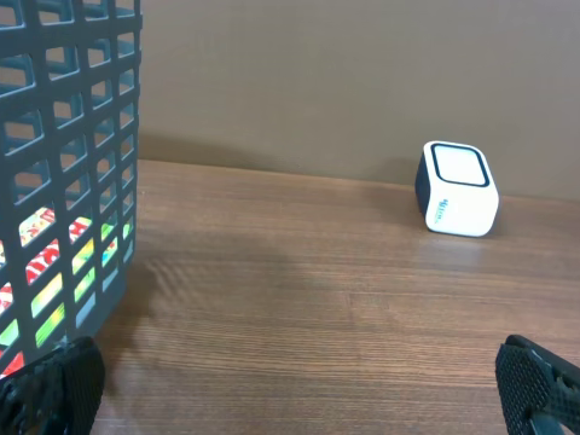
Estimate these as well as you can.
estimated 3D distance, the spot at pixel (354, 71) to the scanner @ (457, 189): 22 centimetres
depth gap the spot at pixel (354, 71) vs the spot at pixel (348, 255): 11 centimetres
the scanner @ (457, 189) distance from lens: 49 centimetres
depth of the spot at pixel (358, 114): 59 centimetres
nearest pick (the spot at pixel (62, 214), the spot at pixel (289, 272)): the spot at pixel (62, 214)
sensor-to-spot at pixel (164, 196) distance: 52 centimetres
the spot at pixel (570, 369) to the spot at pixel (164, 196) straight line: 50 centimetres
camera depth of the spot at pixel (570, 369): 7 centimetres
